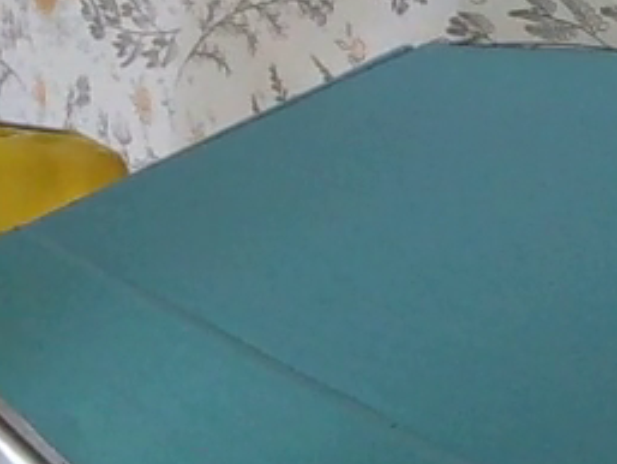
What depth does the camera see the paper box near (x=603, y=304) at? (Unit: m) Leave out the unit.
0.126

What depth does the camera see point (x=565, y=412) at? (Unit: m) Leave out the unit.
0.109

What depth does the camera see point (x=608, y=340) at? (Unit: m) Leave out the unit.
0.119

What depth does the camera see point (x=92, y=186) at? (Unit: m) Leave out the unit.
0.257

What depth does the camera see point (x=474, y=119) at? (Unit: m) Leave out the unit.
0.209

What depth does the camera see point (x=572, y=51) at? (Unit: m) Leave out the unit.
0.231

